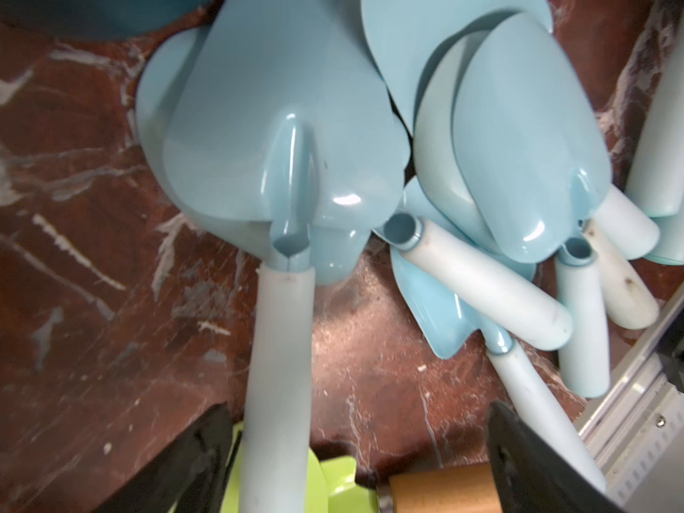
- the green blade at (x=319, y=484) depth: 139 mm
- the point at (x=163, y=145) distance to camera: 86 mm
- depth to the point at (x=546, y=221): 124 mm
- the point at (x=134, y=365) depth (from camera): 113 mm
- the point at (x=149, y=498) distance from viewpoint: 64 mm
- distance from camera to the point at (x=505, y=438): 79 mm
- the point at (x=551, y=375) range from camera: 191 mm
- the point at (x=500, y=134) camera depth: 115 mm
